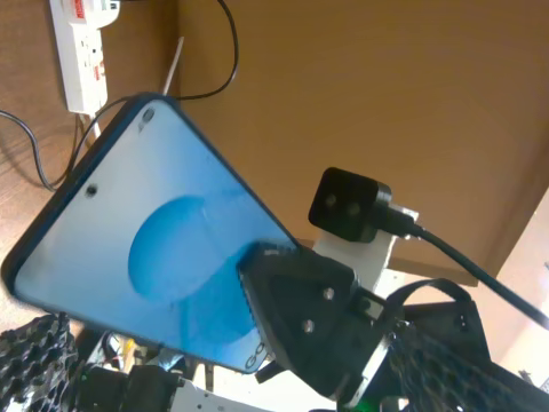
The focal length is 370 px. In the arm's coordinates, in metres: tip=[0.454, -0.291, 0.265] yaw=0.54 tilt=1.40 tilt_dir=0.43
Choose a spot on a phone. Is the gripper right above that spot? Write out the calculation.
Phone: at (124, 256)
Going straight down, the gripper lands at: (25, 303)
Error right in the picture: about 0.026 m
Error up in the picture: about -0.002 m
Picture right, in the arm's axes = (cos(yaw), sin(yaw)) = (cos(0.54), sin(0.54)) = (0.858, 0.514)
Picture up, in the arm's axes = (-sin(yaw), cos(yaw)) = (-0.514, 0.858)
Move = error right * picture right + error up * picture up = 0.026 * (0.858, 0.514) + (-0.002) * (-0.514, 0.858) = (0.023, 0.012) m
New position = tip + move = (0.454, -0.291) + (0.023, 0.012) = (0.477, -0.279) m
Length of the move = sqrt(0.023^2 + 0.012^2) = 0.026 m
Lined up (within 0.02 m)? 0.026 >= 0.02, so no
